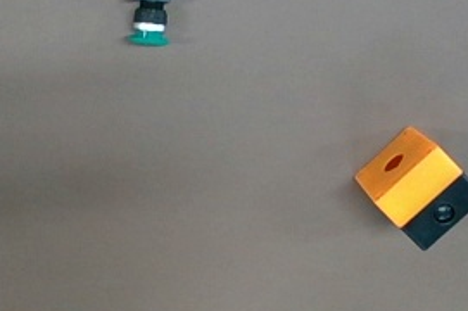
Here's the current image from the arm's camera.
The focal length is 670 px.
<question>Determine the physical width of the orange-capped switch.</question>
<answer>8.9 cm</answer>
